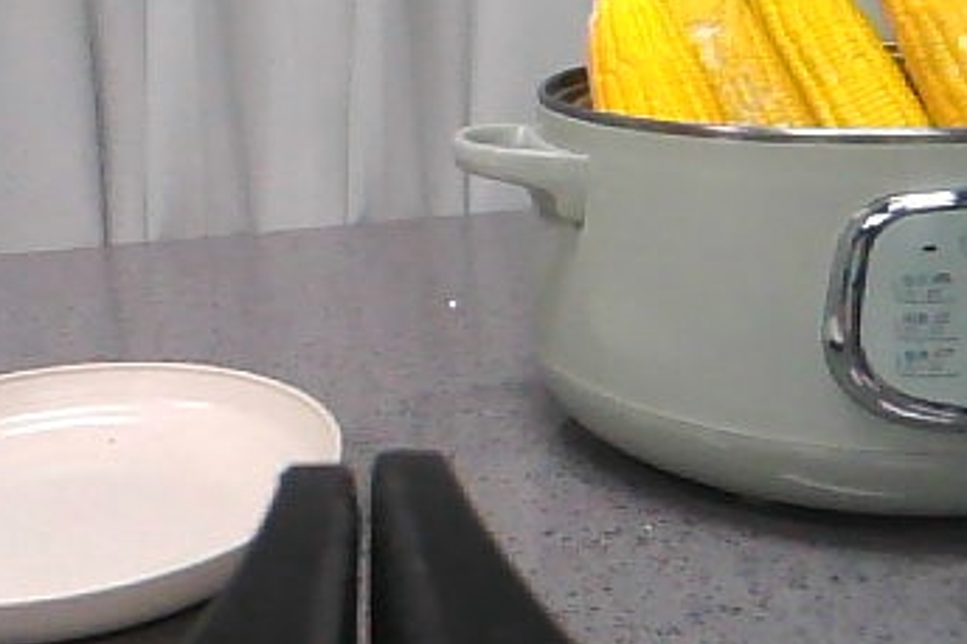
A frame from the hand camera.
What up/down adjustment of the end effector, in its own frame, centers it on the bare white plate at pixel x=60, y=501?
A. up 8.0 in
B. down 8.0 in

B. down 8.0 in

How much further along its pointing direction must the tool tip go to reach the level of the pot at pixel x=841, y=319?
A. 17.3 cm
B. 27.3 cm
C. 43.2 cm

B. 27.3 cm

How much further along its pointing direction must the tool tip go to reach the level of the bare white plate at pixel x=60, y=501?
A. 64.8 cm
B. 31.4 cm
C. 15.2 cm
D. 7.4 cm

B. 31.4 cm

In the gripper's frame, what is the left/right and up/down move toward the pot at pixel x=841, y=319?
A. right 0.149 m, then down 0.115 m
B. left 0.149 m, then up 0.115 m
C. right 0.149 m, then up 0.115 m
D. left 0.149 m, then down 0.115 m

A. right 0.149 m, then down 0.115 m

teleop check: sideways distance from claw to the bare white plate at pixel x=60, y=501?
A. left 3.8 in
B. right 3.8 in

A. left 3.8 in

